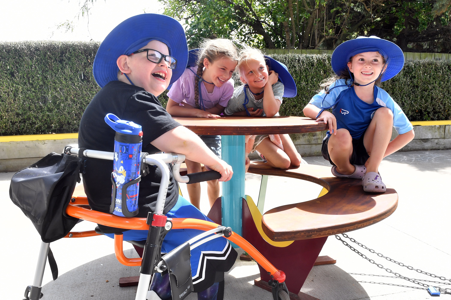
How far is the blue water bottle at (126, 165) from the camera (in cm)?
99.9
